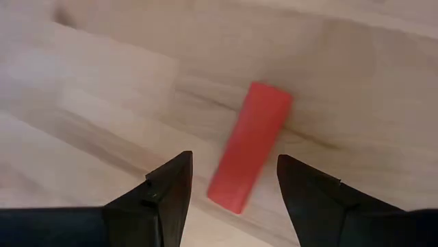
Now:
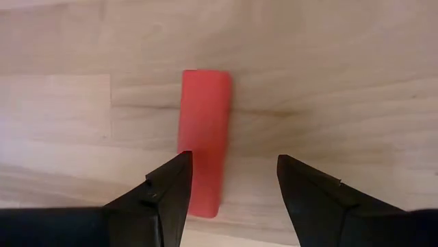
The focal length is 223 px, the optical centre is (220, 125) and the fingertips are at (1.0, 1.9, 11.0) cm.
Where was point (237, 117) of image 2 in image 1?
[285, 134]
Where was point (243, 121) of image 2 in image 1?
[290, 139]
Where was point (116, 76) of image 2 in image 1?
[186, 65]
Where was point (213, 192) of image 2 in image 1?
[243, 193]
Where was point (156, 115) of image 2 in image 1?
[212, 109]
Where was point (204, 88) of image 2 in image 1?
[267, 103]
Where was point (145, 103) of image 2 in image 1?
[206, 96]
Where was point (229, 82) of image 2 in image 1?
[289, 103]
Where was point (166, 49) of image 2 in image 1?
[240, 55]
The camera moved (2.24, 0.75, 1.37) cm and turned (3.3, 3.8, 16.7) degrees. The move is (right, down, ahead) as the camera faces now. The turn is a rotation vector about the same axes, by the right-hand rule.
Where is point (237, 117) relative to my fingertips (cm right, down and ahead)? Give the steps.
Same point in image 1: (285, 134)
Lens distortion: small
With the camera's turn undone = (285, 134) rotated by (-3.3, -3.8, -16.7) degrees = (271, 130)
Shift in x = 271 - 237 = 34 px
Pixels from centre = 271 - 220 = 51 px
Depth = (focal length * move right - pixels from centre * move ahead) / shift = (223 * 2.24 - 51 * 1.37) / 34 = (499.52 - 69.87) / 34 = 429.65 / 34 = 12.6 cm
Right of the camera = (x - centre x) * depth / focal length = (237 - 220) * 12.6 / 223 = 1.0 cm
Down from the camera = (y - centre y) * depth / focal length = (117 - 125) * 12.6 / 223 = -0.5 cm
From the fingertips = (right, down, depth) - fingertips = (1.0, -0.5, 12.6) - (1.0, 1.9, 11.0) = (0.0, -2.4, 1.6) cm
Would the fingertips close on that exact spot? no
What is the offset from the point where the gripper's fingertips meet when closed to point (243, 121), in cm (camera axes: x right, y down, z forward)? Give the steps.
Same point in image 1: (290, 139)
Lens distortion: small
With the camera's turn undone = (290, 139) rotated by (-3.3, -3.8, -16.7) degrees = (277, 133)
Shift in x = 277 - 243 = 34 px
Pixels from centre = 277 - 220 = 57 px
Depth = (focal length * move right - pixels from centre * move ahead) / shift = (223 * 2.24 - 57 * 1.37) / 34 = (499.52 - 78.09) / 34 = 421.43 / 34 = 12.4 cm
Right of the camera = (x - centre x) * depth / focal length = (243 - 220) * 12.4 / 223 = 1.3 cm
Down from the camera = (y - centre y) * depth / focal length = (121 - 125) * 12.4 / 223 = -0.2 cm
From the fingertips = (right, down, depth) - fingertips = (1.3, -0.2, 12.4) - (1.0, 1.9, 11.0) = (0.3, -2.1, 1.4) cm
Would the fingertips close on that exact spot? no
